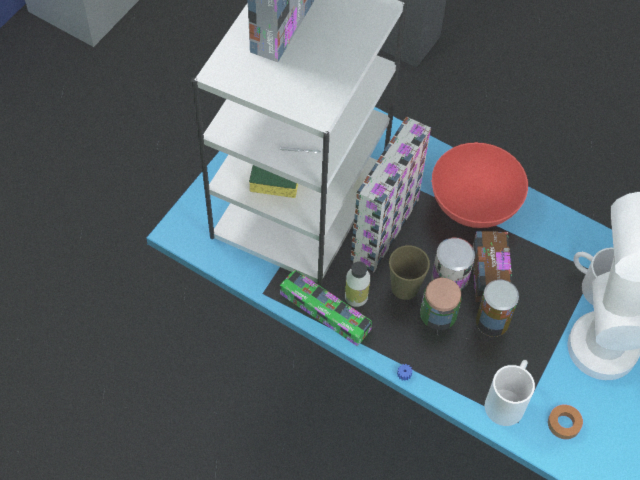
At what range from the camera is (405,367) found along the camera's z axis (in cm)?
224.4

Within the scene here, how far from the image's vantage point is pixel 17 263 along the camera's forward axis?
10.825 feet

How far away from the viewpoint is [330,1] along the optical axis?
205.5 cm

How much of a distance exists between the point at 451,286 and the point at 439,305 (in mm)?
49

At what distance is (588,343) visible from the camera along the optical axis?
2247 millimetres

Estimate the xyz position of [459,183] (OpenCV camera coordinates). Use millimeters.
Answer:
(296, -120, 2474)

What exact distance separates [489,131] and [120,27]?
4.024ft

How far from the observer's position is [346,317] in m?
2.27

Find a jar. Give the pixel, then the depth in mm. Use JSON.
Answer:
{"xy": [440, 303], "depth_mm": 2229}

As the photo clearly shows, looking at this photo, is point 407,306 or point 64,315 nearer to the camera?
point 407,306

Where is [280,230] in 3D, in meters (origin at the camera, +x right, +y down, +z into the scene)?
(-0.081, -0.020, 2.394)

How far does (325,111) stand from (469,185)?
24.96 inches

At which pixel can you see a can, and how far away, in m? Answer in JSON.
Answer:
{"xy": [497, 308], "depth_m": 2.198}

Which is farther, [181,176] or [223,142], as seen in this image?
[181,176]

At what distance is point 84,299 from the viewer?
324.6cm

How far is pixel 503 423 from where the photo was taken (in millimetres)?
2195

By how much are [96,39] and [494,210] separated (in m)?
1.75

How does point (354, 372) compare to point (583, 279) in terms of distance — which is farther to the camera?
point (354, 372)

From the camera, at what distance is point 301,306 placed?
2.31 m
